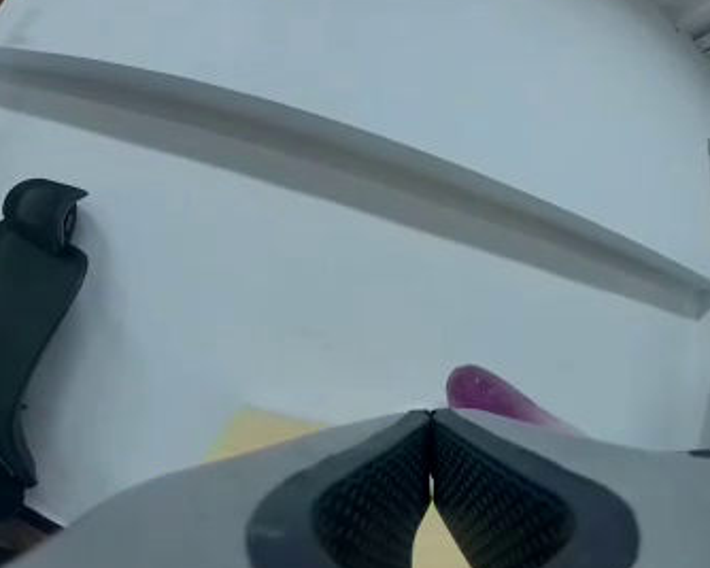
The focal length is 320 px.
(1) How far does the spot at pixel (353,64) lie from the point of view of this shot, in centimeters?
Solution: 78.0 cm
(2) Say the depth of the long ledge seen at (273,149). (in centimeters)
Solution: 92.2 cm
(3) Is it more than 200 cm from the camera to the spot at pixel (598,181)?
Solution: No
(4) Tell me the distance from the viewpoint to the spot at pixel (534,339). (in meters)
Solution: 0.968 m
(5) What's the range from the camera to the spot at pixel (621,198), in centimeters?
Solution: 84.4 cm
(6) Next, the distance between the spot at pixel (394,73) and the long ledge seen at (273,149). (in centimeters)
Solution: 42.0 cm
